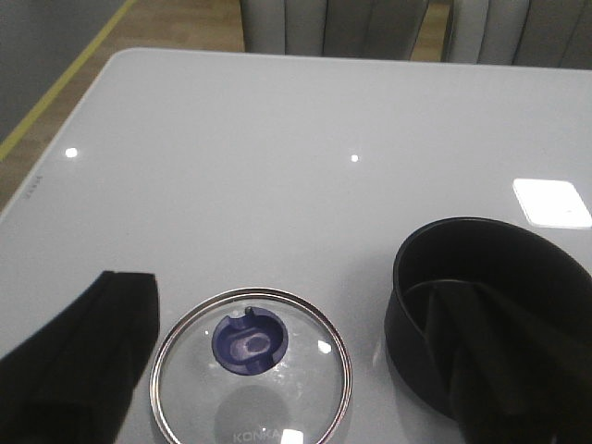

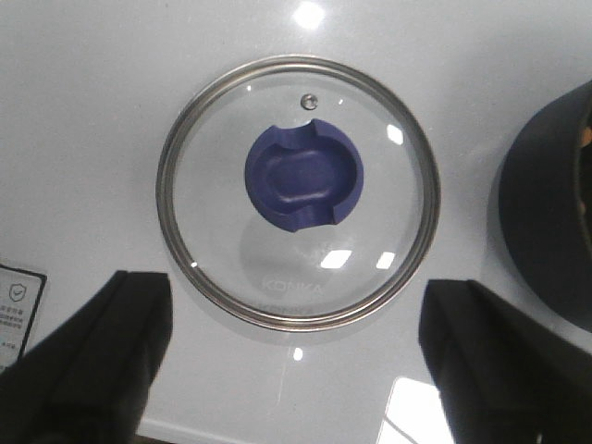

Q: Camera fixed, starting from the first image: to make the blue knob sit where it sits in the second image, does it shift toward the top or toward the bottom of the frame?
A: toward the top
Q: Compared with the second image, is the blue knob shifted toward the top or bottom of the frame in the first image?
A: bottom
